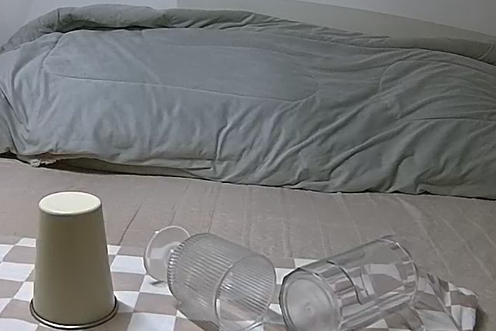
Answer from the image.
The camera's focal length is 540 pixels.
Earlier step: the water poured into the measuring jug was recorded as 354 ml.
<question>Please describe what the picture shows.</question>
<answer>Several drinking vessels, some clear and one opaque, rest on a checkered cloth in front of a bunched grey-toned bed cover.</answer>
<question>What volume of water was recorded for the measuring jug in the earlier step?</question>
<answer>354 ml</answer>
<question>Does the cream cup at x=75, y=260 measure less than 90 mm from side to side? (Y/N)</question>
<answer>Y</answer>
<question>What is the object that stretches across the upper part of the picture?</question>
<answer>It is a rumpled quilt or duvet.</answer>
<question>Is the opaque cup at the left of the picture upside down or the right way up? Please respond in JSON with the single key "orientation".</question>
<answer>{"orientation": "upside down"}</answer>
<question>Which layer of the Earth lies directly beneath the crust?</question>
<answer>The mantle lies directly beneath the Earth's crust.</answer>
